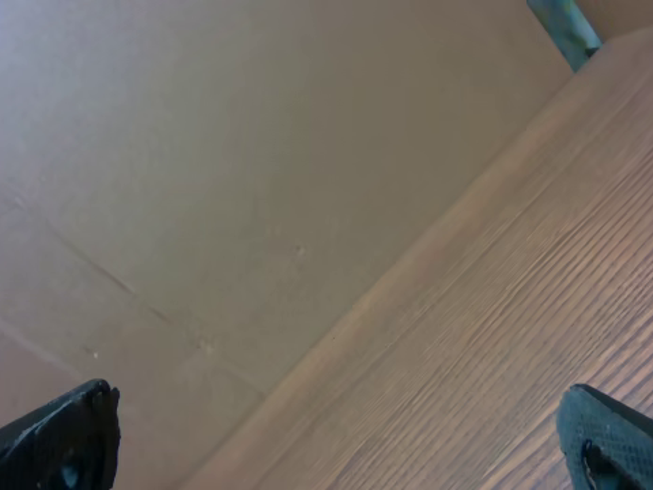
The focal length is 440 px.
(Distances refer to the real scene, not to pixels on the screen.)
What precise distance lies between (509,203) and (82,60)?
0.53 m

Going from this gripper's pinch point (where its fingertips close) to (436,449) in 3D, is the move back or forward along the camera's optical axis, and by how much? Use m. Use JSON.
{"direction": "forward", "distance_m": 0.236}

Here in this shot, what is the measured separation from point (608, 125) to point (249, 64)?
0.42 meters

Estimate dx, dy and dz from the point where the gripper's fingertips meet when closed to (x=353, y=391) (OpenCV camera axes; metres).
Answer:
(0.025, 0.125, 0.387)

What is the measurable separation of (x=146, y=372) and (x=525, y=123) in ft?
2.12

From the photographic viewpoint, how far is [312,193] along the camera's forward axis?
1.983ft

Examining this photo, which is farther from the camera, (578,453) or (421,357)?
(421,357)

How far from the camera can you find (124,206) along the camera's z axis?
0.58m

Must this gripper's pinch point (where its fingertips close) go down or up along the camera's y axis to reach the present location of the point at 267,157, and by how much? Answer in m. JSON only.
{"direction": "up", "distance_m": 0.150}

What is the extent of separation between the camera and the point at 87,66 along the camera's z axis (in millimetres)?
538

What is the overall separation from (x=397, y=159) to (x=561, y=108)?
226mm

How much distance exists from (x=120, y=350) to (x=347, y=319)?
0.31 metres

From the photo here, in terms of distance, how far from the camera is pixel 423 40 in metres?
0.59

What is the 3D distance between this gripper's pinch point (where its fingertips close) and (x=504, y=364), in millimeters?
284

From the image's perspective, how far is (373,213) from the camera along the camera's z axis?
2.034 feet

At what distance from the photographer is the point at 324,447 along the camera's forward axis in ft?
1.47

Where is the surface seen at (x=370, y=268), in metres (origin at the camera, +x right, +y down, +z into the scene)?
(0.065, 0.034, 0.635)

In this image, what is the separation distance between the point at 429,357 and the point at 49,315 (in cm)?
49.3

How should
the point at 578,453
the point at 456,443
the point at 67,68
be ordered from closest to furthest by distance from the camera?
the point at 578,453, the point at 456,443, the point at 67,68

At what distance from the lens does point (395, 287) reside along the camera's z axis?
0.58 m

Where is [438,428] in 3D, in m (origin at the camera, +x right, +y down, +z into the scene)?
(0.089, 0.144, 0.344)

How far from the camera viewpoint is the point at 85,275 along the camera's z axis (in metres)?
0.59

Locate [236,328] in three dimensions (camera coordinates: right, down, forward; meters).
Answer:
(-0.126, 0.118, 0.629)

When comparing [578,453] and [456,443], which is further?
[456,443]

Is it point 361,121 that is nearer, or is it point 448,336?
point 448,336

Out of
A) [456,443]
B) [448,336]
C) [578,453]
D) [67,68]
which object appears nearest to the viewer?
[578,453]

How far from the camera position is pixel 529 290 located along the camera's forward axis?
1.218ft
